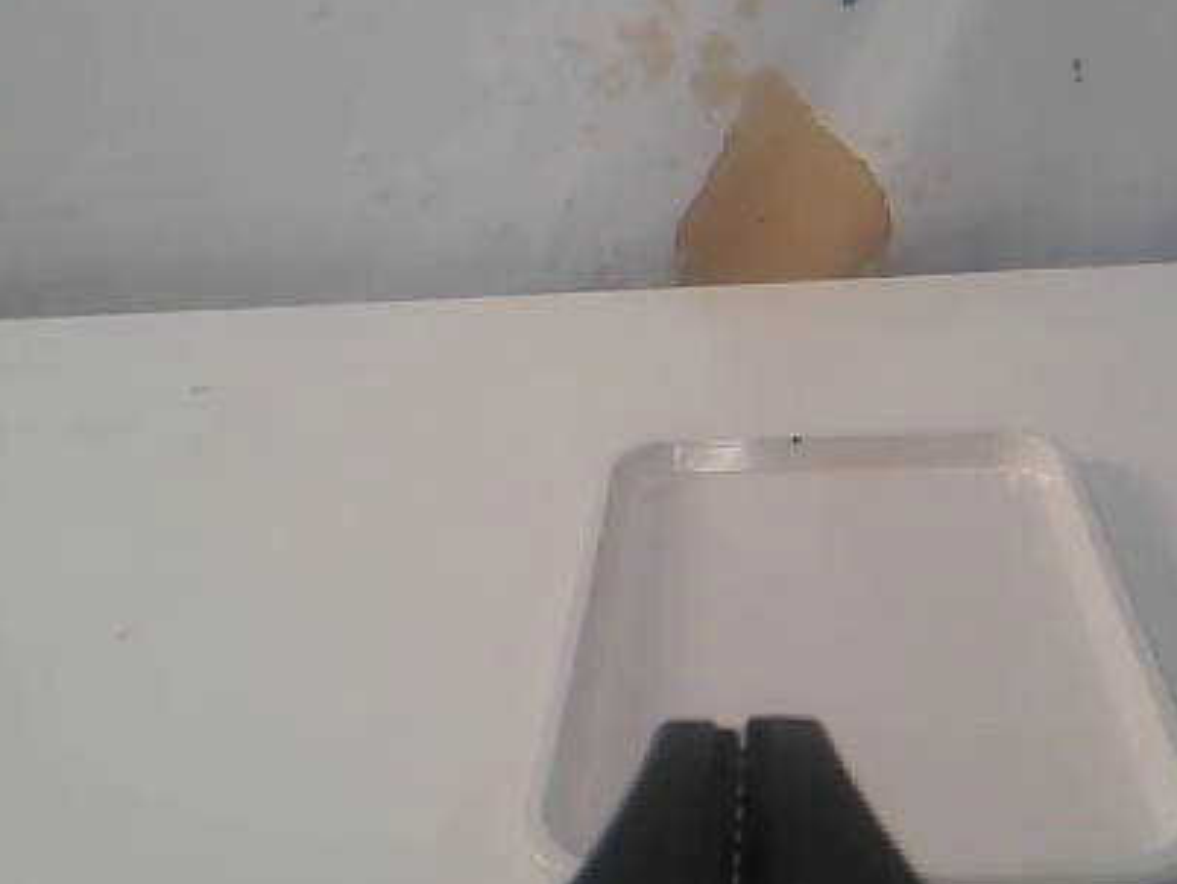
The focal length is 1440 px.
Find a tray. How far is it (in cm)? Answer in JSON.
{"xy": [903, 589], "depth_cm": 47.9}
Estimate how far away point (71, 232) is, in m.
0.736
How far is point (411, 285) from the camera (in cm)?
75.1
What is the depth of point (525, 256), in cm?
74.4
